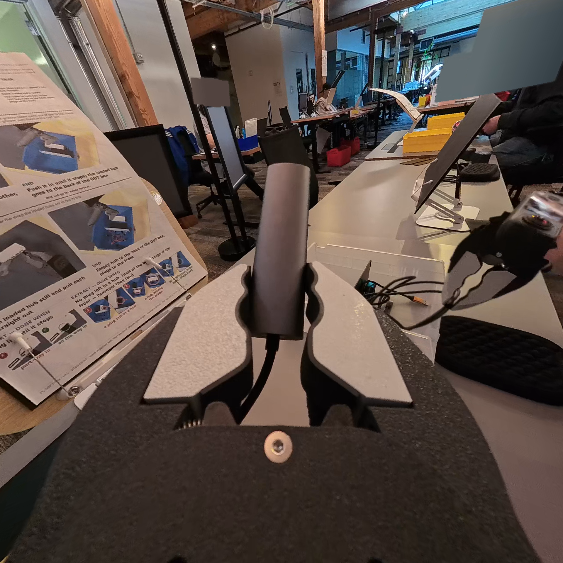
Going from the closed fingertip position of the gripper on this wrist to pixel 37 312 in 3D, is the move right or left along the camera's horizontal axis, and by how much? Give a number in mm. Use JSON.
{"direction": "left", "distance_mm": 298}

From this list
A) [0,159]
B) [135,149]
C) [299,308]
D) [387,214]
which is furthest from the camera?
[387,214]

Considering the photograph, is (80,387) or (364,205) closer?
(80,387)

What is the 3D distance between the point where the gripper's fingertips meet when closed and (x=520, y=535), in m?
0.123

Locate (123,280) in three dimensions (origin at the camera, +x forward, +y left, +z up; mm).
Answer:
(360, 241, 2)

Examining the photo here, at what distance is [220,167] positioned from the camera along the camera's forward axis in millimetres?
2641

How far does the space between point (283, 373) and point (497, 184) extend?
51.12 inches

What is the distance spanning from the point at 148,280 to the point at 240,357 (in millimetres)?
374

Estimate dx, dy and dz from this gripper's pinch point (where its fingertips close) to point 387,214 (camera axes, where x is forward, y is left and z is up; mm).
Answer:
(827, -436, 267)

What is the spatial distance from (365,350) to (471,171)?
57.91 inches

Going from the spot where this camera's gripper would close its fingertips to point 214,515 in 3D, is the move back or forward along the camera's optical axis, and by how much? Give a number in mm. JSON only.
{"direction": "back", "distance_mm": 103}

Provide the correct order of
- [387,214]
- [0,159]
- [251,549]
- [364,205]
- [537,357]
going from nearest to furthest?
[251,549] → [0,159] → [537,357] → [387,214] → [364,205]

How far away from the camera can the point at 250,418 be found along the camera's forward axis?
373mm

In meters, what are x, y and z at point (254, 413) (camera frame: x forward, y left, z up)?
(0.380, 0.043, -0.211)

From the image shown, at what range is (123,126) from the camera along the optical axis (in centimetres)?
374.0

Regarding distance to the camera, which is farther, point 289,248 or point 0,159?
point 0,159

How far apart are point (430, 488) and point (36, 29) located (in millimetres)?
4720

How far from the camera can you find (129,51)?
2.188 m

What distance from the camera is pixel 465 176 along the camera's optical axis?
1.138 m

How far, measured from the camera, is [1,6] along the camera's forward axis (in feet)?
8.169

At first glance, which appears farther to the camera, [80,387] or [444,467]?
[80,387]

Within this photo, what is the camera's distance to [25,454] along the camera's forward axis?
37.8cm

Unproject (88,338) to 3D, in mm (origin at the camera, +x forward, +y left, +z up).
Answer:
(321, 261, -77)

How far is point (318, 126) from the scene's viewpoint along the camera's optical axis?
4.646 metres

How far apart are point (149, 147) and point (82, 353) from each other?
2.432 feet

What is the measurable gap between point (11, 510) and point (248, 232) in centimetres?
251.6

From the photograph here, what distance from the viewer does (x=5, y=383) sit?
0.265 meters
